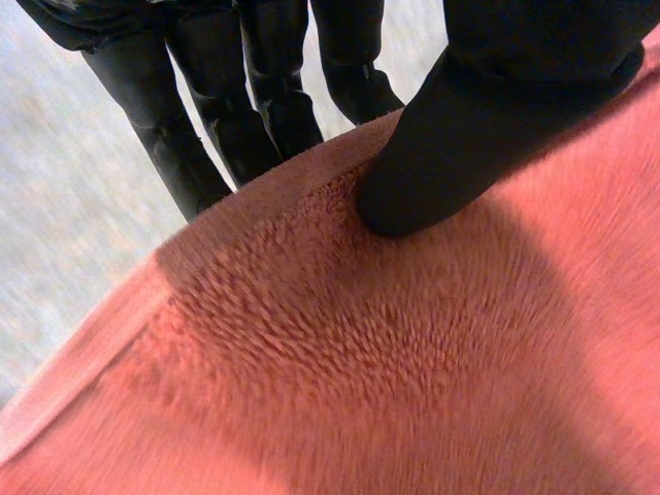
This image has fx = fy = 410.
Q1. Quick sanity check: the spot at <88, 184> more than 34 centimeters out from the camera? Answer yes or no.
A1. Yes.

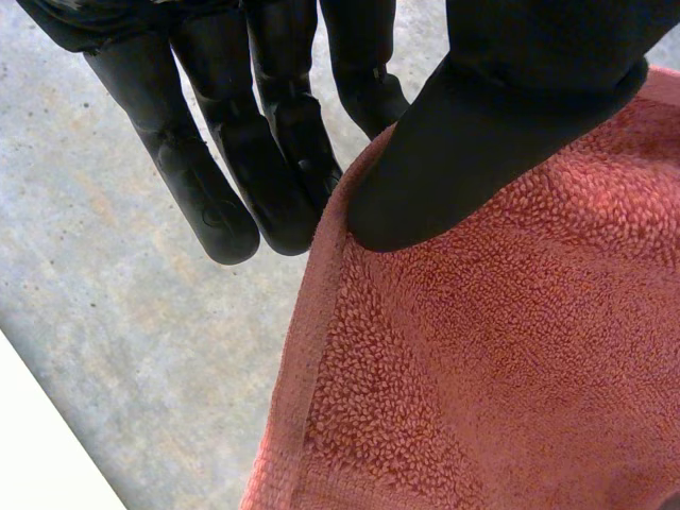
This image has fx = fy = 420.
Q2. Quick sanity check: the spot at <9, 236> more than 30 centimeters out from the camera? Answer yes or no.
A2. Yes.

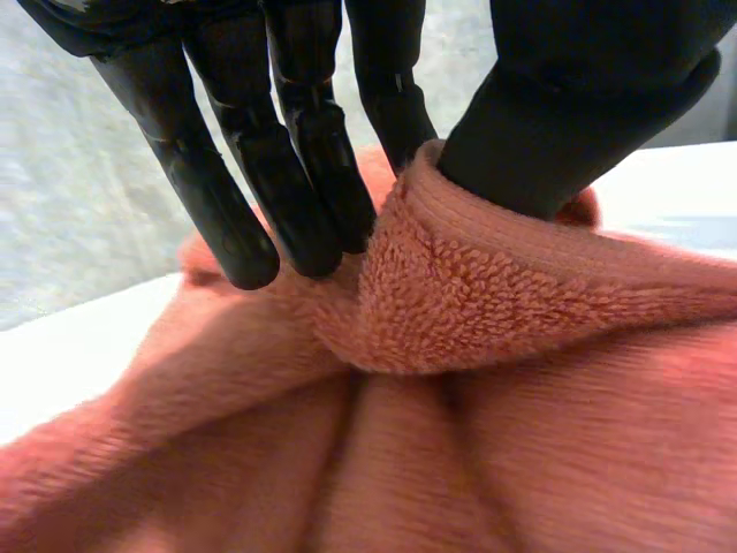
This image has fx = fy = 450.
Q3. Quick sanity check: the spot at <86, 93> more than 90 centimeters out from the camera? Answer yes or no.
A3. No.

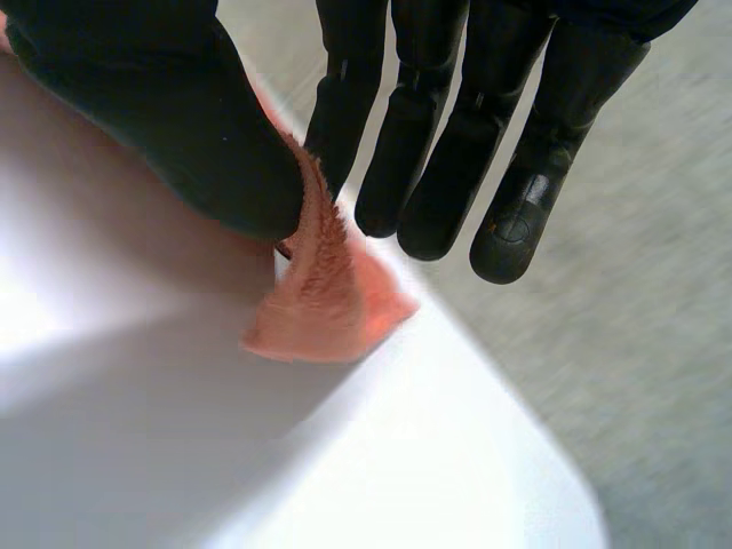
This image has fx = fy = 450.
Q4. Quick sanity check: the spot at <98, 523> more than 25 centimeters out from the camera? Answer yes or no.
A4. No.

